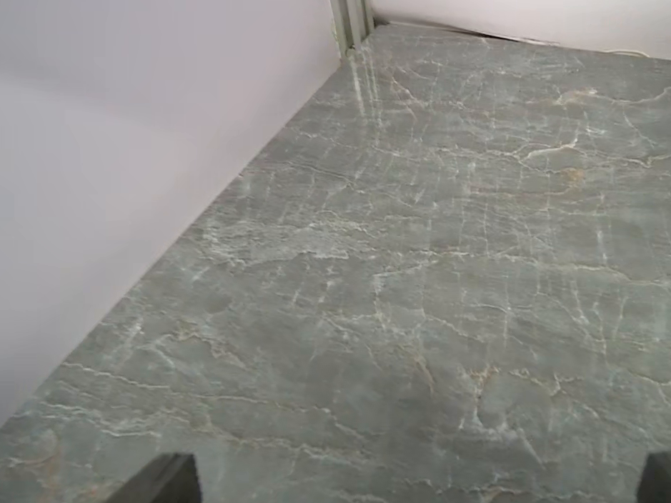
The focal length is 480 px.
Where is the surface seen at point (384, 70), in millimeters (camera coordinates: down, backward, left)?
(-147, -403, -44)

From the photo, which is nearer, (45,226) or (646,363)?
(646,363)

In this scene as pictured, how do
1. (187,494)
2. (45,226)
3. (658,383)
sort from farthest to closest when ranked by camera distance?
(45,226), (658,383), (187,494)

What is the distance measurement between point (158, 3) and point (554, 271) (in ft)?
0.922

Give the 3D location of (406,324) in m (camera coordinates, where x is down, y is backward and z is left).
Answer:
(0.034, -0.245, -0.038)

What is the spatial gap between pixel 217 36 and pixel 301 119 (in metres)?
0.081

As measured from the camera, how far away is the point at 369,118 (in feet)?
1.189

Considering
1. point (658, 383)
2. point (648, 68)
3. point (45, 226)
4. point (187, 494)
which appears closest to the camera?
point (187, 494)

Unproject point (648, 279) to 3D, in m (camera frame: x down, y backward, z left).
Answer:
(0.014, -0.228, -0.161)

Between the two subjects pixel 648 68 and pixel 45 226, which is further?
pixel 648 68

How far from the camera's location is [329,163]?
337 mm

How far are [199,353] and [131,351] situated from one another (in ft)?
0.122

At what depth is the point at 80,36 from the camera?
27.7 centimetres

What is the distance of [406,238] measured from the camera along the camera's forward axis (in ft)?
0.917

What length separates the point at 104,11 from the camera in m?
0.283

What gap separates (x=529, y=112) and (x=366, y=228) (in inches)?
6.02

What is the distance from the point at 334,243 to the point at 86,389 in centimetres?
14.0

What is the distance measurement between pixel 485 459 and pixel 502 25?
359 millimetres

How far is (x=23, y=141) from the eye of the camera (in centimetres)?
26.9

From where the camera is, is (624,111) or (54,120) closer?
(54,120)

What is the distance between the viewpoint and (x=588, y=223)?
25.7cm

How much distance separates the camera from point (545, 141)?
1.009 ft

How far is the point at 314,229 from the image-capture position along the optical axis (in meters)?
0.299
